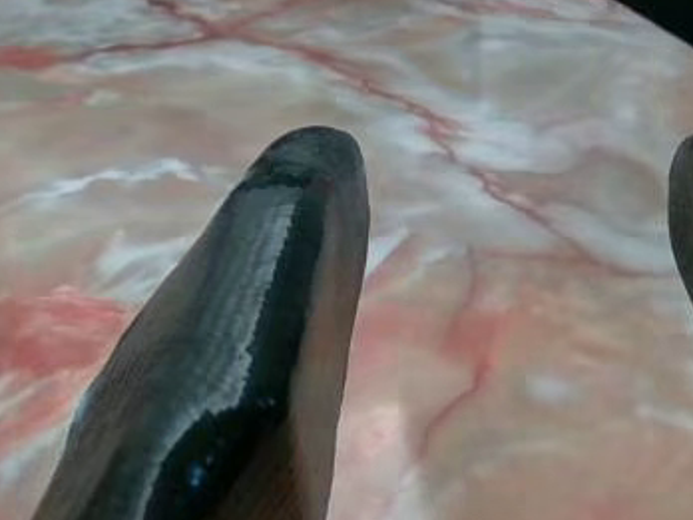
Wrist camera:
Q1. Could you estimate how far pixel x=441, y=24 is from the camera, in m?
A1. 0.524 m

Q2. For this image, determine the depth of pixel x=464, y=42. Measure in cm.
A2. 48.7 cm

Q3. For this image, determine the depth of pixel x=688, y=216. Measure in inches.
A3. 3.6 in

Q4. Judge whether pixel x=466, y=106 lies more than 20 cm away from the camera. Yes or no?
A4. yes

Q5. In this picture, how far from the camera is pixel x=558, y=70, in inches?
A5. 17.3 in

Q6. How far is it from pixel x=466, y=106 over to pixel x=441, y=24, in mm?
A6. 154 mm

